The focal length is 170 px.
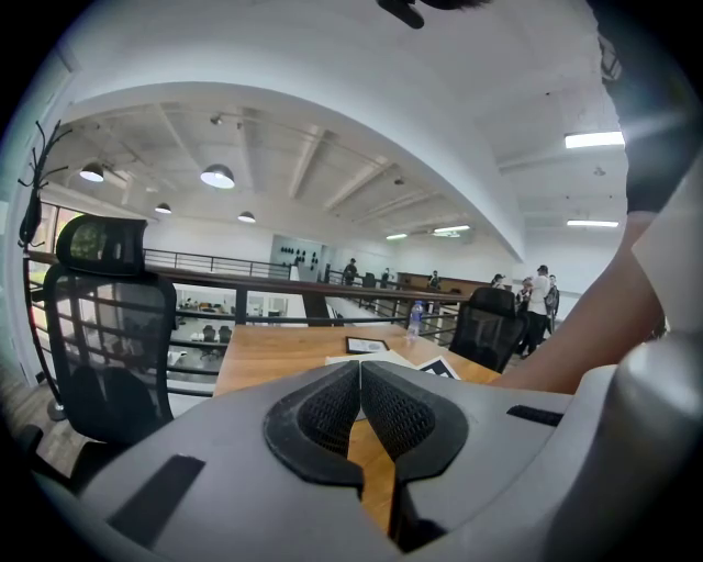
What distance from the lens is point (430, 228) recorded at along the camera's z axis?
16.273 feet

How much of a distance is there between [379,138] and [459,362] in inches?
62.05

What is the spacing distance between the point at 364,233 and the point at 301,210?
239.3cm

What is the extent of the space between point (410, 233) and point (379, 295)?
193.56 inches

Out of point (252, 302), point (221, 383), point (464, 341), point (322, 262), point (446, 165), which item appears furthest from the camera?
point (322, 262)

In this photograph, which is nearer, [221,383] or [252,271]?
[221,383]

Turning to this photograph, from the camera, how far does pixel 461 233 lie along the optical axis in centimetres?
470.4

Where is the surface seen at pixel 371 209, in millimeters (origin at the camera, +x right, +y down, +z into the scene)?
(551, -2430, 5365)

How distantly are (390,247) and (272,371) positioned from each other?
6421mm

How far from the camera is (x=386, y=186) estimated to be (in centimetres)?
391.8

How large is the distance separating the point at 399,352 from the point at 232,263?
591.8cm

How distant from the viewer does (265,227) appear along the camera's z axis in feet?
16.511

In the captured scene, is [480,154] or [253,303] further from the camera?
[253,303]

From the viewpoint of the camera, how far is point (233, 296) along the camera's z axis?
4.336 m

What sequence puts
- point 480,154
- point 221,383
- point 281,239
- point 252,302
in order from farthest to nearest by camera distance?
point 281,239 → point 252,302 → point 480,154 → point 221,383

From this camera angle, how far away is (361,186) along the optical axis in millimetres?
4060

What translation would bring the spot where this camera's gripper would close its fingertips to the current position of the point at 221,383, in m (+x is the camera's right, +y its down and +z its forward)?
(-0.355, 0.215, 0.209)

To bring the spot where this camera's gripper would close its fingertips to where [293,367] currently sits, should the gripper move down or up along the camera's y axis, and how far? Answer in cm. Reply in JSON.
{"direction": "down", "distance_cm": 23.0}

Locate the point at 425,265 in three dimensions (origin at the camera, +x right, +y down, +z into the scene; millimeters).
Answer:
(2411, -531, 5456)

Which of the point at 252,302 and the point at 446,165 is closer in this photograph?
the point at 446,165

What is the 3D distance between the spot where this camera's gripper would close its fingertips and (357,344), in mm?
679

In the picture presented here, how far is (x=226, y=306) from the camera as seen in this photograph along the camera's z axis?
4.265 meters

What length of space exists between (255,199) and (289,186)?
3.926ft

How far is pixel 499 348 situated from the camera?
828mm

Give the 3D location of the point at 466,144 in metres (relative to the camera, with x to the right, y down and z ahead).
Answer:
(1.506, -1.860, 1.626)

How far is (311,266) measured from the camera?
229.87 inches

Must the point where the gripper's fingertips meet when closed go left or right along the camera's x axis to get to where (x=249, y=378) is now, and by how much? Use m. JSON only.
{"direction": "left", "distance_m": 0.303}
